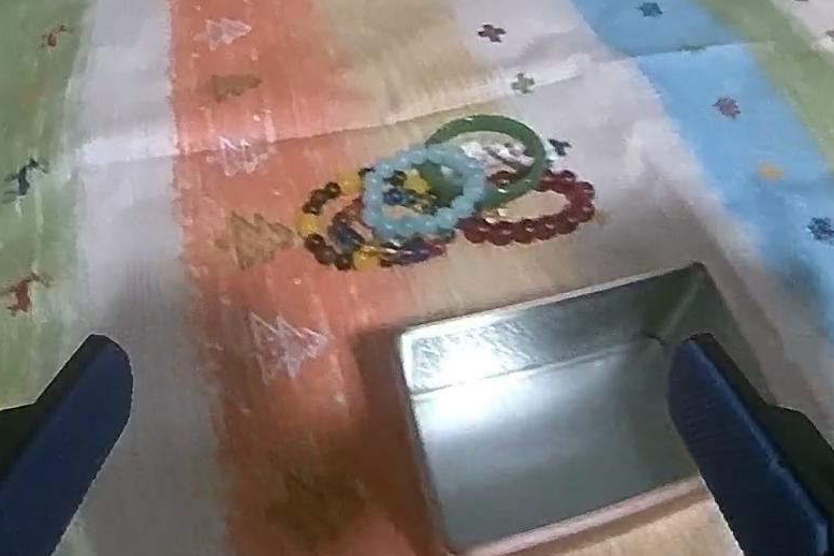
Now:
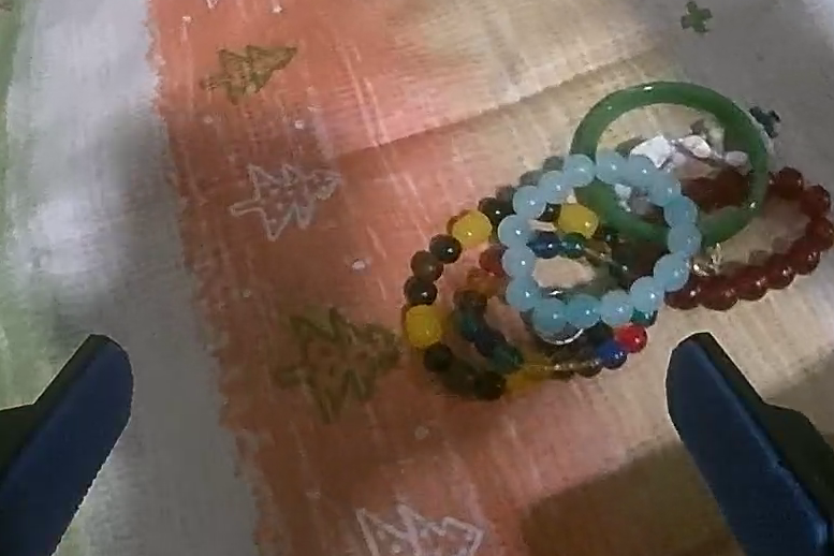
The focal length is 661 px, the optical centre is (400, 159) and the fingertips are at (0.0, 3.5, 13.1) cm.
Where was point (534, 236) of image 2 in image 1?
[386, 189]
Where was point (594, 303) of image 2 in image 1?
[415, 225]
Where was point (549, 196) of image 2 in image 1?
[398, 167]
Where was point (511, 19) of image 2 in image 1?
[400, 76]
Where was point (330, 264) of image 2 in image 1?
[260, 191]
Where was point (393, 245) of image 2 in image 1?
[300, 185]
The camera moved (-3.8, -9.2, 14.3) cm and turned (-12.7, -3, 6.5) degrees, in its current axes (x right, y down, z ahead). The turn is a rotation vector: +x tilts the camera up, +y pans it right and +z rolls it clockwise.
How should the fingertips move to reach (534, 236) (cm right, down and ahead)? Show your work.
Match in image 1: (386, 189)
Lens distortion: small
With the camera's turn undone = (386, 189) rotated by (12.7, 3, -6.5) degrees = (416, 41)
Parallax in y = 41 - 236 = -195 px
Pixels from centre = 41 - 159 = -118 px
Depth = (focal length * move down - pixels from centre * move ahead) / parallax = (661 * (-9.2) - (-118) * 14.3) / (-195) = (-6081.2 - (-1687.4)) / (-195) = -4393.8 / (-195) = 22.5 cm
Right of the camera ≈ 4.7 cm
Down from the camera ≈ 2.7 cm
From the fingertips = (right, down, depth) - fingertips = (4.7, 2.7, 22.5) - (0.0, 3.5, 13.1) = (4.7, -0.8, 9.4) cm
If I closed now, would that point be between the fingertips? no
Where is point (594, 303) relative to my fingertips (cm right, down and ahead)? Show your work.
Match in image 1: (415, 225)
Lens distortion: small
With the camera's turn undone = (415, 225) rotated by (12.7, 3, -6.5) degrees = (449, 74)
Parallax in y = 74 - 303 = -229 px
Pixels from centre = 74 - 159 = -85 px
Depth = (focal length * move down - pixels from centre * move ahead) / parallax = (661 * (-9.2) - (-85) * 14.3) / (-229) = (-6081.2 - (-1215.5)) / (-229) = -4865.7 / (-229) = 21.2 cm
Right of the camera ≈ 6.5 cm
Down from the camera ≈ 4.8 cm
From the fingertips = (right, down, depth) - fingertips = (6.5, 4.8, 21.2) - (0.0, 3.5, 13.1) = (6.5, 1.3, 8.1) cm
If I closed now, would that point be between the fingertips? no
